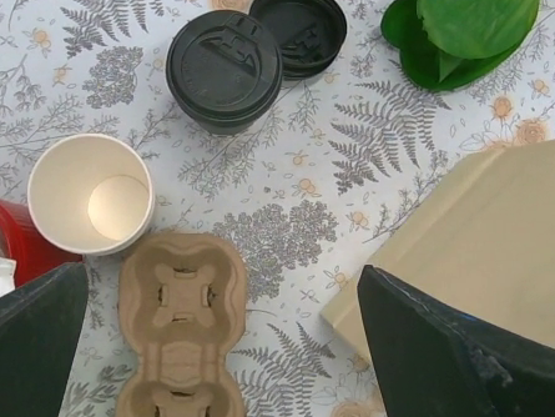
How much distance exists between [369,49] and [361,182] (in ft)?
0.44

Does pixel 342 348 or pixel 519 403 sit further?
pixel 342 348

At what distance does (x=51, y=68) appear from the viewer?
46.8 centimetres

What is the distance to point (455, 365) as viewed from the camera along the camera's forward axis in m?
0.09

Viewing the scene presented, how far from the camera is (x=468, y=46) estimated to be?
44.5 centimetres

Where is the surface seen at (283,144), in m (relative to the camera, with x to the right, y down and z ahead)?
(0.005, -0.063, 0.484)

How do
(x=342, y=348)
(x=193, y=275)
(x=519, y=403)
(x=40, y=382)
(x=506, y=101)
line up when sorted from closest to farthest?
(x=519, y=403)
(x=40, y=382)
(x=193, y=275)
(x=342, y=348)
(x=506, y=101)

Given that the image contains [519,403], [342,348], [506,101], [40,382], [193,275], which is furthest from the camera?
[506,101]

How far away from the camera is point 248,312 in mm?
464

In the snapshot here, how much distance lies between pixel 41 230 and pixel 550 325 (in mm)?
308

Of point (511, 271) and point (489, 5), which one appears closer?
point (511, 271)

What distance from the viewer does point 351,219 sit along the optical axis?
1.585 ft

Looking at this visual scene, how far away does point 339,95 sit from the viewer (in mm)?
494

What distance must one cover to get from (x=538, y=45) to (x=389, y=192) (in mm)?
216

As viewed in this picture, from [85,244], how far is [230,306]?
12.8 centimetres

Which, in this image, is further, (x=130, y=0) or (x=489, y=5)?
(x=130, y=0)

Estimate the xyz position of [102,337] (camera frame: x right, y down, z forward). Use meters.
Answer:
(-0.165, 0.122, 0.447)

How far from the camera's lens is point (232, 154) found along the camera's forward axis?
0.48 m

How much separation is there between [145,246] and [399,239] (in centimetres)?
23.3

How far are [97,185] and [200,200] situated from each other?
9.7cm

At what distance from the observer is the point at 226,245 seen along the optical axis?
1.343 feet

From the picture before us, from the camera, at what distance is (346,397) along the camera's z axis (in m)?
0.47

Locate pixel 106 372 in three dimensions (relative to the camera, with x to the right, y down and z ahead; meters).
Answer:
(-0.161, 0.155, 0.444)
